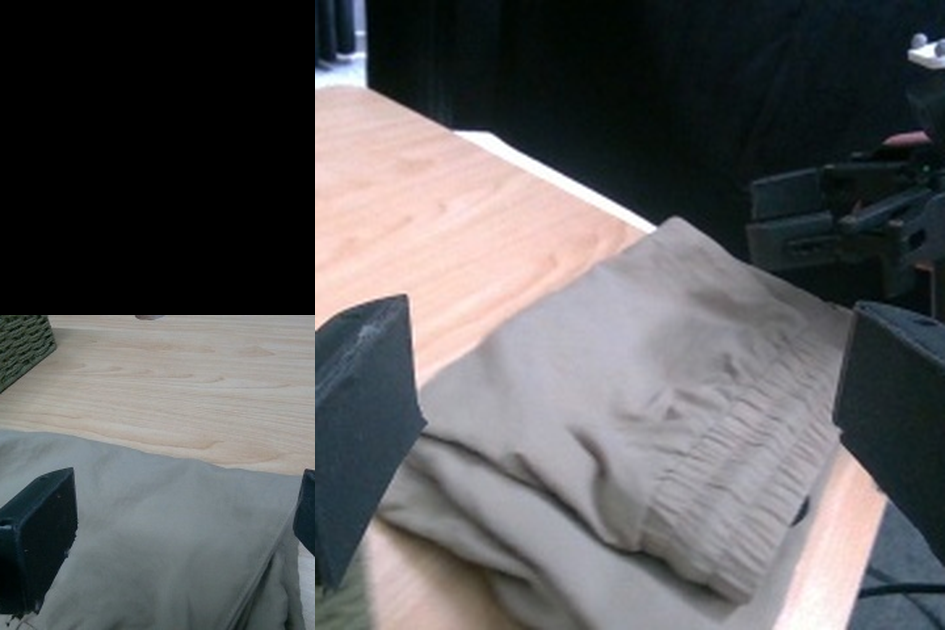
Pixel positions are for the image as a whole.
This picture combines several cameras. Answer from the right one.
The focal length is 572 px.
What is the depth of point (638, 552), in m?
0.22
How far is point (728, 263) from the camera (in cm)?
37.5
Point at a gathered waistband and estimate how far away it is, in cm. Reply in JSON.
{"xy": [733, 455], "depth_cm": 24.7}
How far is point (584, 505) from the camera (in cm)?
22.1
